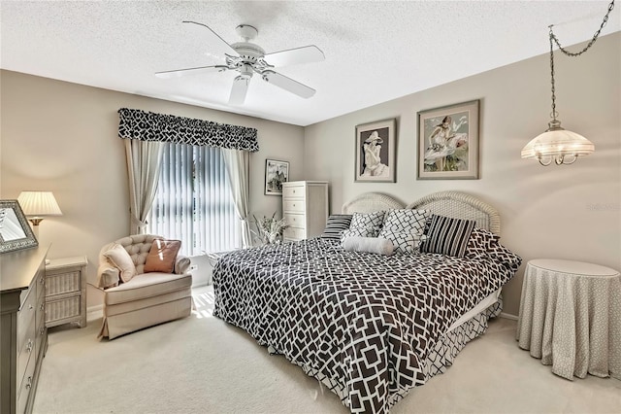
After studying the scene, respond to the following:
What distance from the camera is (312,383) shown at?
80.3 inches

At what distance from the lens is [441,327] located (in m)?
1.92

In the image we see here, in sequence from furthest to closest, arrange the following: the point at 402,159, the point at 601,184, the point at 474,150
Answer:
1. the point at 402,159
2. the point at 474,150
3. the point at 601,184

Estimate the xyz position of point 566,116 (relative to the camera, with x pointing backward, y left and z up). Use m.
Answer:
(-2.61, -2.32, 0.82)

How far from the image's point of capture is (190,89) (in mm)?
3482

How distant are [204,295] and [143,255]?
963 mm

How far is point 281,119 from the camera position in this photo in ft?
16.0

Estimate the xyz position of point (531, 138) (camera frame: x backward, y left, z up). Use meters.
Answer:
(-2.81, -2.17, 0.67)

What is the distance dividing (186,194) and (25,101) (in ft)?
6.11

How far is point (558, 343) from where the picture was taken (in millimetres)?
2104

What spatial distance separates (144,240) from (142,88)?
1.80 m

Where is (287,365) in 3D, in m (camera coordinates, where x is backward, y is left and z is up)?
(-2.25, 0.18, -1.24)

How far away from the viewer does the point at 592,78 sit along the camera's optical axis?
8.11ft

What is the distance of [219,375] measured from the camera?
7.03 feet

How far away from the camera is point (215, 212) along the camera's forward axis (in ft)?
14.3

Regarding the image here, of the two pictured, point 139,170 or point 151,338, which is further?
point 139,170

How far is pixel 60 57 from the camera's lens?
8.61ft

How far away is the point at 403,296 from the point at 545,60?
269 cm

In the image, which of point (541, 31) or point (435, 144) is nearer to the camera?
point (541, 31)

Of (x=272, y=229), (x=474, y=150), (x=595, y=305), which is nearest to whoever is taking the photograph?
(x=595, y=305)

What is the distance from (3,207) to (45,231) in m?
0.91

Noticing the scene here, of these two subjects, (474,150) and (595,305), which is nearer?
(595,305)

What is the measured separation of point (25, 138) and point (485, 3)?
4290 mm
